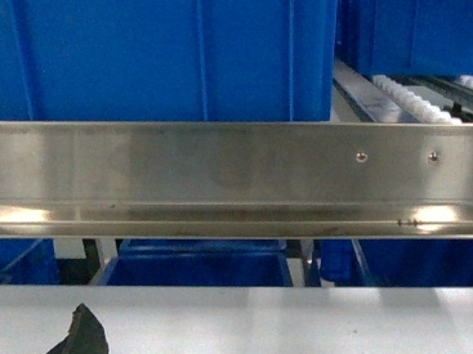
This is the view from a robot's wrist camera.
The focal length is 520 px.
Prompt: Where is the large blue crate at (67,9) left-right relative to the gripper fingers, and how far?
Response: For the large blue crate at (67,9): 16.3 cm to the left.

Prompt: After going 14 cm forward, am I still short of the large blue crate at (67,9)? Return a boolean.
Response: true

